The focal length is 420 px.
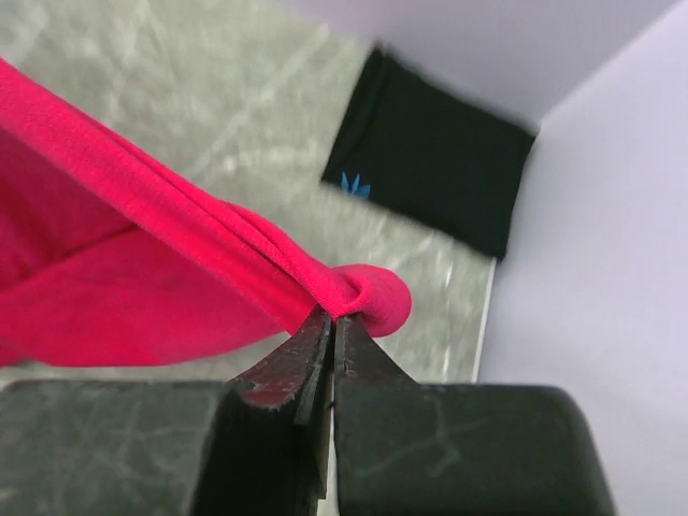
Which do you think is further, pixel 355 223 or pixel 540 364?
pixel 355 223

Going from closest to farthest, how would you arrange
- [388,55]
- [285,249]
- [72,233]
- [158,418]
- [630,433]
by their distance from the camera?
[158,418]
[285,249]
[72,233]
[630,433]
[388,55]

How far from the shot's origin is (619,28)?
0.514m

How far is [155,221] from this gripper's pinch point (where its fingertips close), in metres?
0.072

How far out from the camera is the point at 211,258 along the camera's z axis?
0.502 ft

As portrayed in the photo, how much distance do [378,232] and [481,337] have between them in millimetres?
189

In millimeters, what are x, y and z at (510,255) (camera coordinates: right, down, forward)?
(219, 0, 585)

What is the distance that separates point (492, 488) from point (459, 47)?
0.664 meters

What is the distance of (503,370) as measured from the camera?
0.508 m

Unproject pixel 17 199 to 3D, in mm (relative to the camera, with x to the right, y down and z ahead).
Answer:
(-234, -39, 291)

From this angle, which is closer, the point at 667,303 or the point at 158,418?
the point at 158,418

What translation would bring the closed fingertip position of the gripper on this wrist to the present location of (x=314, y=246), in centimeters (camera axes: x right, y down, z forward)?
(-4.1, -2.9, 36.3)

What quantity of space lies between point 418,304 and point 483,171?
0.222 m

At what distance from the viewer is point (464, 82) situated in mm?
645

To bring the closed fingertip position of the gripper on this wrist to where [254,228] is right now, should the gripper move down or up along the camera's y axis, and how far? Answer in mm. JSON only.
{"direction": "up", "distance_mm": 28}

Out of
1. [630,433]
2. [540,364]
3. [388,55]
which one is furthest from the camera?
[388,55]

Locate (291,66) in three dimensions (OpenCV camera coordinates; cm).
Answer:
(-8.4, -26.4, 58.5)

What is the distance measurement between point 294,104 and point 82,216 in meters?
0.339

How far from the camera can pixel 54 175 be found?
0.950 feet

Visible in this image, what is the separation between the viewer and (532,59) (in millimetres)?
581

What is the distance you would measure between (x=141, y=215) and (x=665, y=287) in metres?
0.397

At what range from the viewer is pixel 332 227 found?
1.731ft

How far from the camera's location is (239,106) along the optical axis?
1.773ft

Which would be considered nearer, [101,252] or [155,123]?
[101,252]

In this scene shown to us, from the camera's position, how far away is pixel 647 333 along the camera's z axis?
351 millimetres

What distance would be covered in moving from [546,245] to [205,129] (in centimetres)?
44.5

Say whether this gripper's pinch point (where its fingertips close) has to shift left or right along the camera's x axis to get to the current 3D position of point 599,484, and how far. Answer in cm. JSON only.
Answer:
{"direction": "right", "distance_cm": 2.3}
